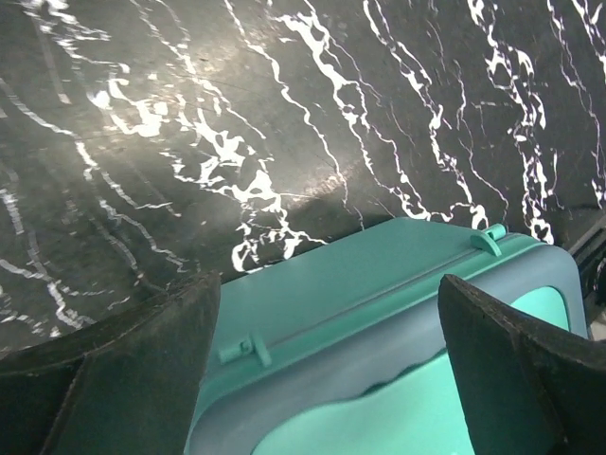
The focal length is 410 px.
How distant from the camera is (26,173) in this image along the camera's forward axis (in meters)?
0.25

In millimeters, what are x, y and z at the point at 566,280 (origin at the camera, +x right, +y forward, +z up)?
(138, 203, -27)

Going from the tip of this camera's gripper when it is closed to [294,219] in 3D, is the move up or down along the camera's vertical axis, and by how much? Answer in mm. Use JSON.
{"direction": "up", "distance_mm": 25}

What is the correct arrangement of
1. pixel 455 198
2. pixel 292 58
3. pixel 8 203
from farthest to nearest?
pixel 455 198
pixel 292 58
pixel 8 203

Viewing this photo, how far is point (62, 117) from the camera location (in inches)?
10.03

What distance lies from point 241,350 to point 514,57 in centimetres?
35.6

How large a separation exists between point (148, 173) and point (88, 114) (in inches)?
1.90

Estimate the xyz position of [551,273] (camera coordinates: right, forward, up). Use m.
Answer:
(0.127, 0.198, -0.023)

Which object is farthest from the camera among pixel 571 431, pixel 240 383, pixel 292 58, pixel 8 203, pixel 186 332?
pixel 292 58

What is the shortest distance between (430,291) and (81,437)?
154mm

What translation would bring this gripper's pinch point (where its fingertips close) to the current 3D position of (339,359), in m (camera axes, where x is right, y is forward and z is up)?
(0.006, 0.017, -0.035)

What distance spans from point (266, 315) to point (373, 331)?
0.07 metres

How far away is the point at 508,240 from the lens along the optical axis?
0.22 meters

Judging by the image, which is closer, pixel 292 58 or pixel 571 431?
pixel 571 431

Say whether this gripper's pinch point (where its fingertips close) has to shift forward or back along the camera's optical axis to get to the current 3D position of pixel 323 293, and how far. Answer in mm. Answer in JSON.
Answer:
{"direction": "forward", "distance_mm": 76}

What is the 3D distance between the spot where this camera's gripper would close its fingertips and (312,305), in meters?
0.07

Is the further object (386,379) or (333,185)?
(333,185)

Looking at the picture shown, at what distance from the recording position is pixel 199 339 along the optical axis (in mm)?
128

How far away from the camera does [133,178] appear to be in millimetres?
272

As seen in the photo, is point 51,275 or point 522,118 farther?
point 522,118

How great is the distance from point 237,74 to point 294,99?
4.4 cm

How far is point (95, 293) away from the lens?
27.5cm

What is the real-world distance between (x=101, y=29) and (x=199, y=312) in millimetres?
212

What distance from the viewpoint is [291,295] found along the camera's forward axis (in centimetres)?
23.4

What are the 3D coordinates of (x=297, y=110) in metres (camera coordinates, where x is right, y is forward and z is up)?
(-0.003, 0.302, 0.086)

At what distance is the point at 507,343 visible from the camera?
0.09 metres

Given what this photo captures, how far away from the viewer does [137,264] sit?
28.1 cm
